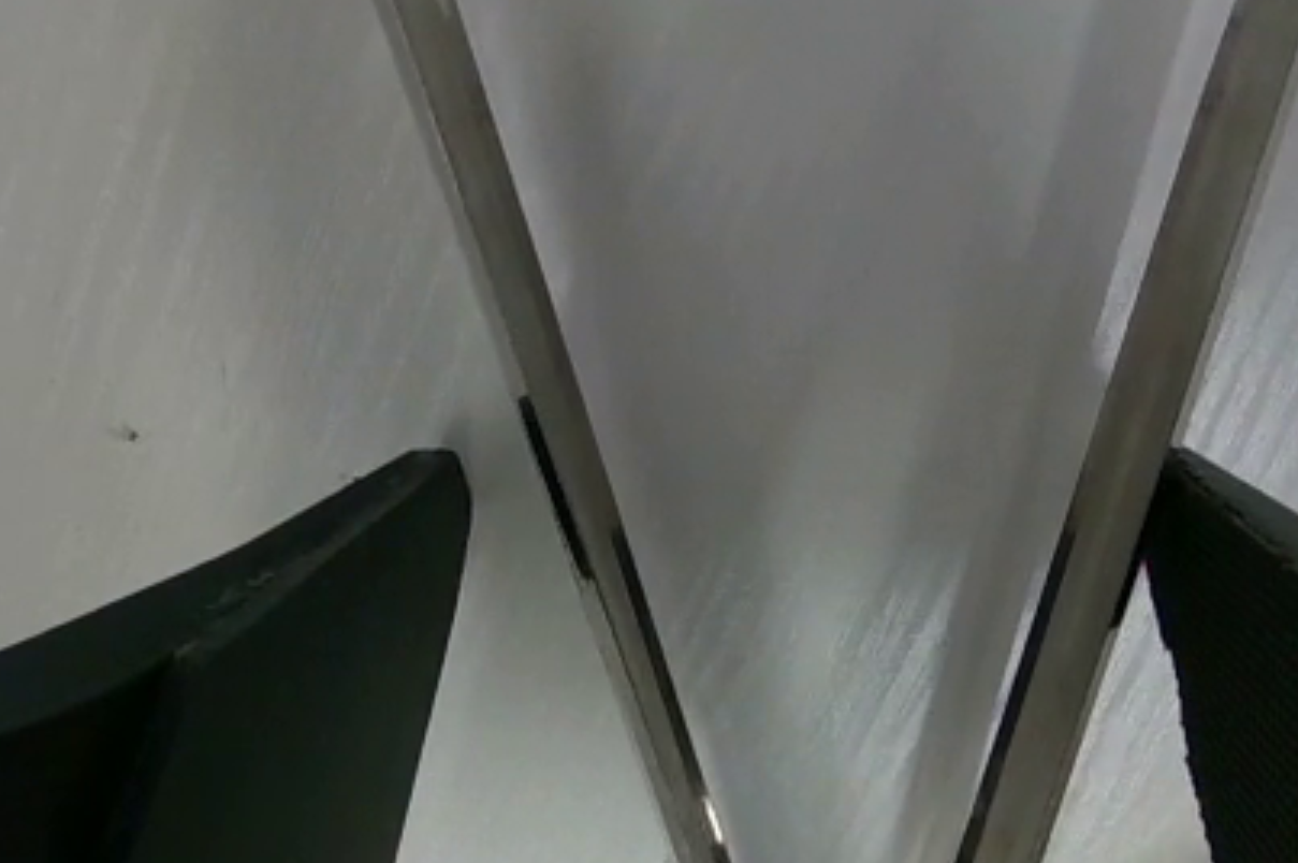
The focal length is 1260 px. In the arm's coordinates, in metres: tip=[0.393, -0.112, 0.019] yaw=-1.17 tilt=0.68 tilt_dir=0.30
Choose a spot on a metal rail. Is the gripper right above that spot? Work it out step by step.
Metal rail: pixel (1058, 684)
Going straight down, the gripper lands at: (789, 470)
Error right in the image ≈ 0.034 m
Error up in the image ≈ -0.030 m
Image right, in the arm's axes = (cos(yaw), sin(yaw)) = (cos(-1.17), sin(-1.17)) = (0.390, -0.921)
Image up, in the arm's axes = (-sin(yaw), cos(yaw)) = (0.921, 0.390)
Move = error right × image right + error up × image up = 0.034 × (0.390, -0.921) + (-0.030) × (0.921, 0.390) = (-0.014, -0.043) m
Target = tip + move = (0.393, -0.112) + (-0.014, -0.043) = (0.379, -0.155) m
Distance to move = √((-0.014)² + (-0.043)²) = 0.045 m
Lined up (within 0.02 m)? 0.045 ≥ 0.02, so no
